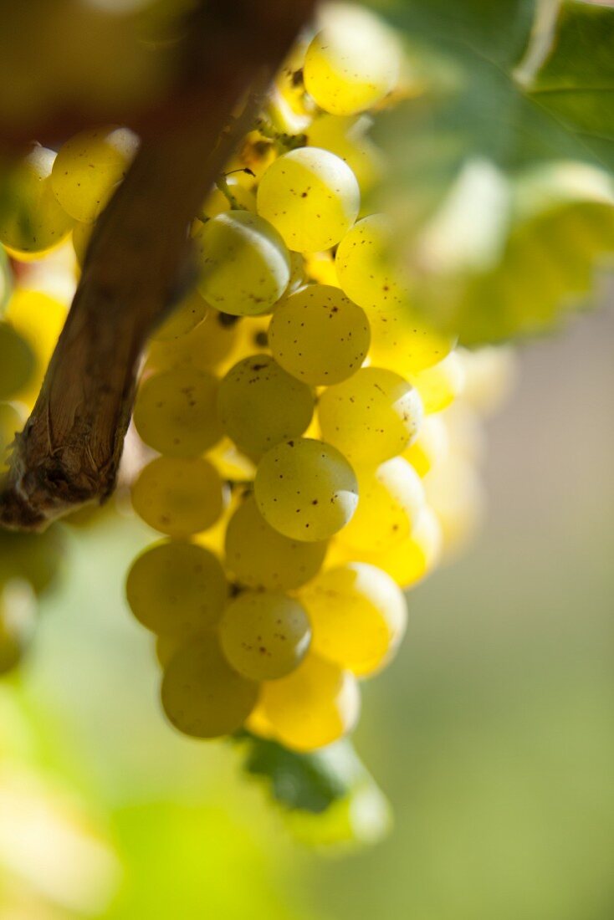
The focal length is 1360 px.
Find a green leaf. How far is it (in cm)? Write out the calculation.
Position in the image: (319, 791)
Opposite edges: (237, 738), (386, 830)
Size in the image = √((386 - 237)² + (830 - 738)²) = 175 px
Real size ≈ 2.9 cm
Depth = focal length · real size / size in the image = 1360 · 2.9 / 175 = 22.5 cm
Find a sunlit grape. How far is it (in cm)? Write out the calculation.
Position in the image: (309, 198)
Opposite edges: (286, 154), (333, 245)
Size in the image = √((333 - 286)² + (245 - 154)²) = 102 px
Real size ≈ 1.2 cm
Depth = focal length · real size / size in the image = 1360 · 1.2 / 102 = 16.0 cm
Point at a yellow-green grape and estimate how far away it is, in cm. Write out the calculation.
Position in the image: (355, 616)
Opposite edges: (338, 566), (375, 671)
Size in the image = √((375 - 338)² + (671 - 566)²) = 111 px
Real size ≈ 1.5 cm
Depth = focal length · real size / size in the image = 1360 · 1.5 / 111 = 18.4 cm
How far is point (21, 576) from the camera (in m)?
0.201
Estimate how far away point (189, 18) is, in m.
0.129
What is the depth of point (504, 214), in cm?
13.0
